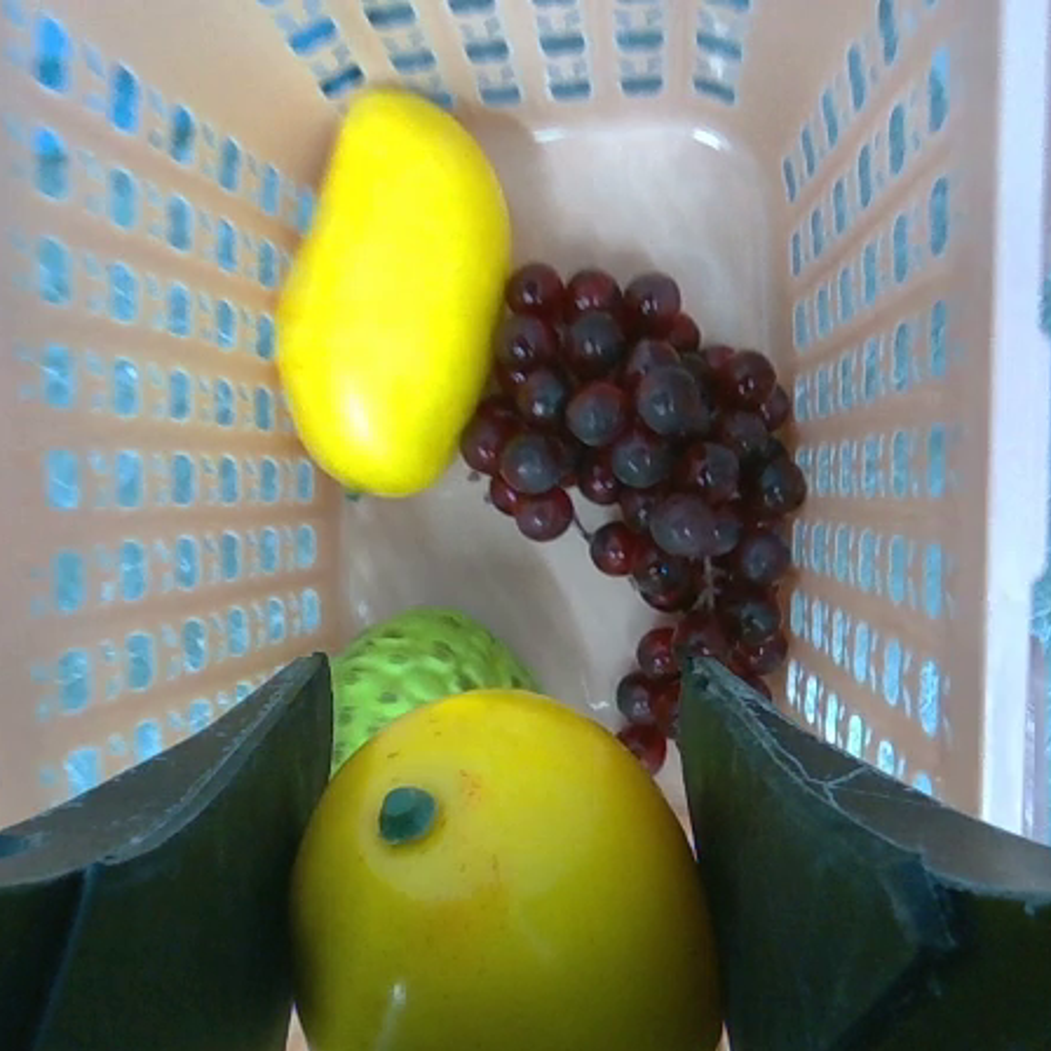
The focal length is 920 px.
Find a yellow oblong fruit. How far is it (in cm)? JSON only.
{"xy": [390, 299], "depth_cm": 26.2}
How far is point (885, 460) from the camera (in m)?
0.202
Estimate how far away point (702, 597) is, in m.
0.289
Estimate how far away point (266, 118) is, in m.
0.259
